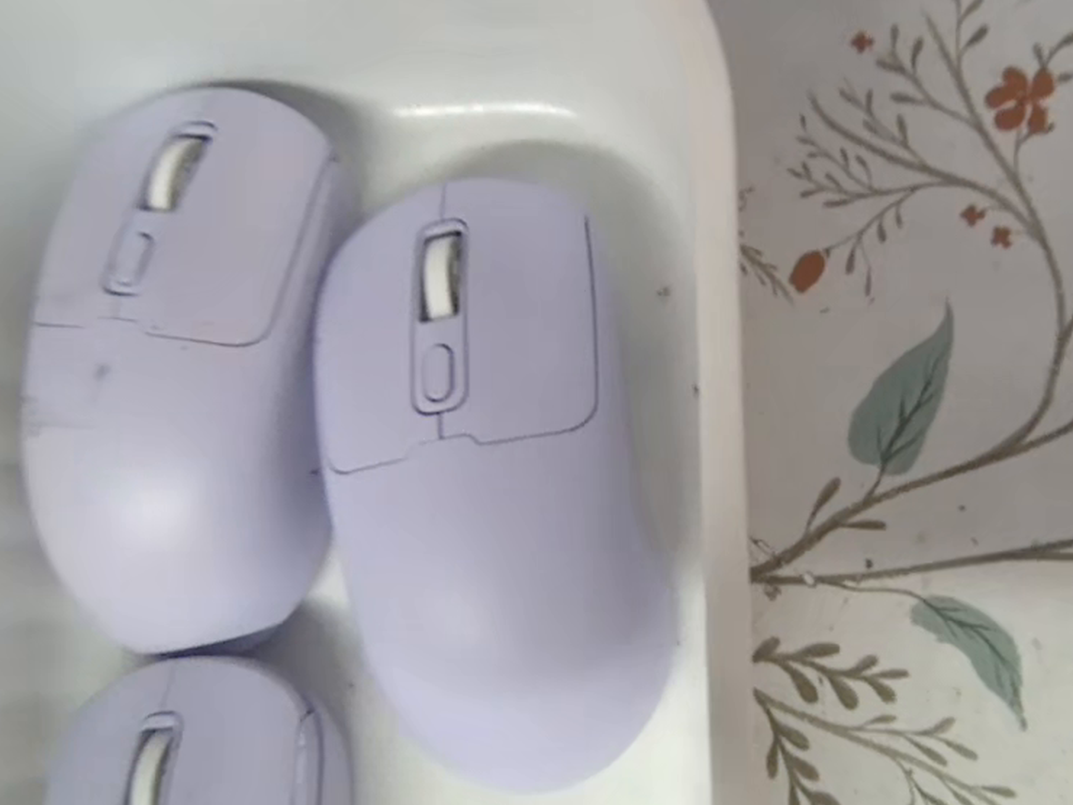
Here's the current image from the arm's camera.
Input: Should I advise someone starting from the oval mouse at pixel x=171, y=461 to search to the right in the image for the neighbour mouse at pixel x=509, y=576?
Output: yes
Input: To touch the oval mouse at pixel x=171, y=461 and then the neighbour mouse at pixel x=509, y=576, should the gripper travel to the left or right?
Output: right
